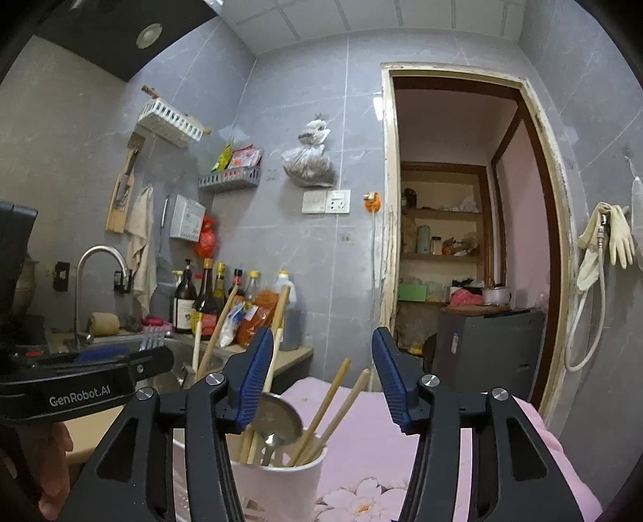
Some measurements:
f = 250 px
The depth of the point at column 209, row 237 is 0.914 metres.
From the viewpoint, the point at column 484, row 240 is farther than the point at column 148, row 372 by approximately 1.579 metres.
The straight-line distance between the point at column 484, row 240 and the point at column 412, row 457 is 1.981 metres.
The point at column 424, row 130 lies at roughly 1.774 metres from the camera.
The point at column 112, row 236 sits 0.575 metres from the camera.
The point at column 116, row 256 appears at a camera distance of 0.441 metres.
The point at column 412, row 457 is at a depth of 0.233 metres.
